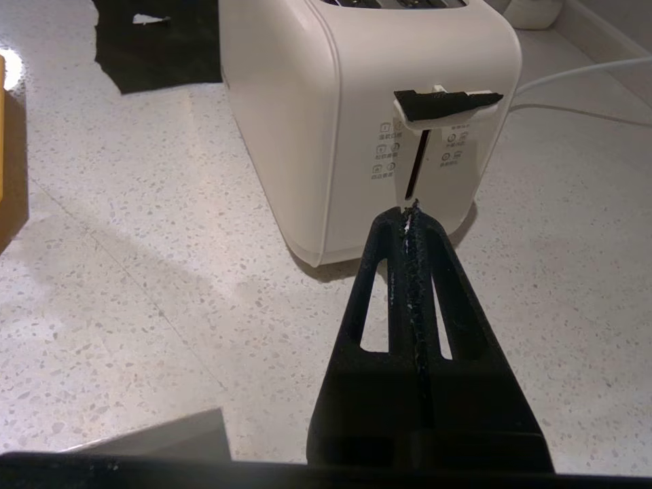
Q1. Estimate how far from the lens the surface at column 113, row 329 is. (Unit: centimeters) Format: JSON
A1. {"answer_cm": 26.9}

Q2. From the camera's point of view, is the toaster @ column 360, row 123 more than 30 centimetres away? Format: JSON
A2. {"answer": false}

